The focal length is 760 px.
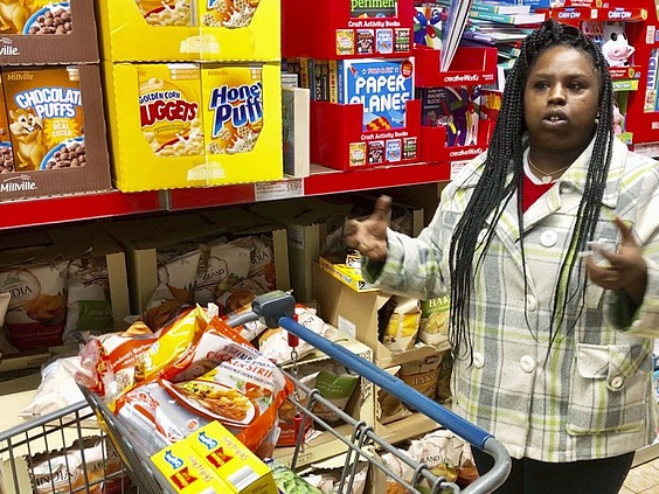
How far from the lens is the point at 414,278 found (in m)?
1.58

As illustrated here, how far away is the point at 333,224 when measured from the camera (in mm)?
2414

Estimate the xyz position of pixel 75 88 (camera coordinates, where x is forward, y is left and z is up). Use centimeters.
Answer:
(159, 52, 32)

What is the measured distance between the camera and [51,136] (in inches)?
62.6

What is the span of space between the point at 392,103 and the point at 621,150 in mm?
714

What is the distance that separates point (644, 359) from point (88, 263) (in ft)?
4.68

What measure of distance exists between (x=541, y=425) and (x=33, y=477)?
1.00m

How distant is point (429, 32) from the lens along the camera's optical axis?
7.13 feet

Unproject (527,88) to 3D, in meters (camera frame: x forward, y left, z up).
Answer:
(1.49, -0.39, 0.31)

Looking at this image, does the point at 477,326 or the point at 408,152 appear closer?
the point at 477,326

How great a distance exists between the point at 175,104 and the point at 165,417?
0.77m

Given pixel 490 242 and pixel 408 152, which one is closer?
pixel 490 242

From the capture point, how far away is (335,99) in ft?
6.48

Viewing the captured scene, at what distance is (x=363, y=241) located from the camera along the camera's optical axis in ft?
4.96

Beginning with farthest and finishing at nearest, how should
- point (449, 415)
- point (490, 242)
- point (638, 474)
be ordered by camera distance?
point (638, 474) > point (490, 242) > point (449, 415)

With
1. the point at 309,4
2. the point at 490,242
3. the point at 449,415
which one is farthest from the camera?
the point at 309,4

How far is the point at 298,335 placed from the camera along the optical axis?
1.38 m

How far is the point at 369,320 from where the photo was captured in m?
2.23

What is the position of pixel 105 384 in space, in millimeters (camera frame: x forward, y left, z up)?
(1205, 353, -218)

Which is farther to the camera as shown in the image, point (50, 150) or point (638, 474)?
point (638, 474)

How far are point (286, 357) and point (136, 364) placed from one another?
85cm

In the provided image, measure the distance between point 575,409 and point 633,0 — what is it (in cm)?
157

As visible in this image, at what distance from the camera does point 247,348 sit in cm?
124
